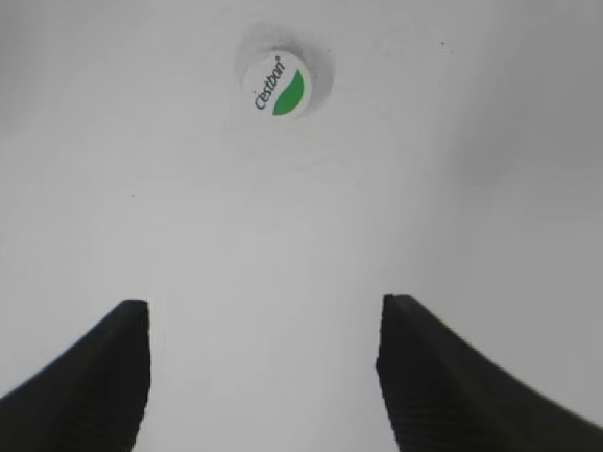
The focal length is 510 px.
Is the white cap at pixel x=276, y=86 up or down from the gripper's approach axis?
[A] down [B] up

B

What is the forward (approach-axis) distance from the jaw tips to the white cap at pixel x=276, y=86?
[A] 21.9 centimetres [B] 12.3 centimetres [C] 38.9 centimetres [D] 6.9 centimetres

B

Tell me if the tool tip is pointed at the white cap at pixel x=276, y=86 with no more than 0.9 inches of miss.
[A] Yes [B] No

B

